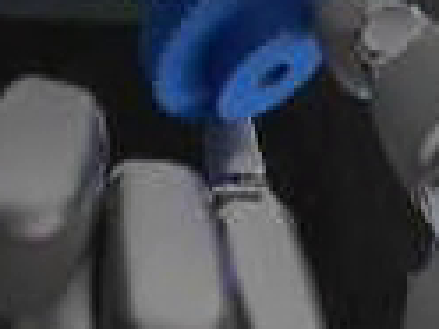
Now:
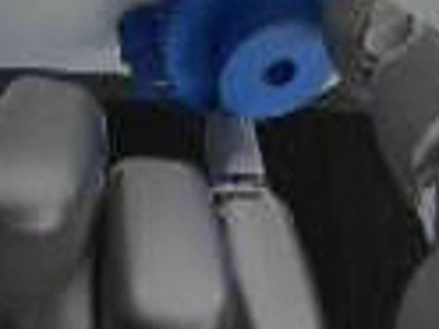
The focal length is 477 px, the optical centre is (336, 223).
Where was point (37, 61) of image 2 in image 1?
out of view
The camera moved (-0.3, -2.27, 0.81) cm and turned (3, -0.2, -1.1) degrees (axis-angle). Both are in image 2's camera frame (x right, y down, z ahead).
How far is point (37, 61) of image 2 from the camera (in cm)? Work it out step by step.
Match in image 1: out of view, so can't triangulate
Depth ≈ 14.4 cm
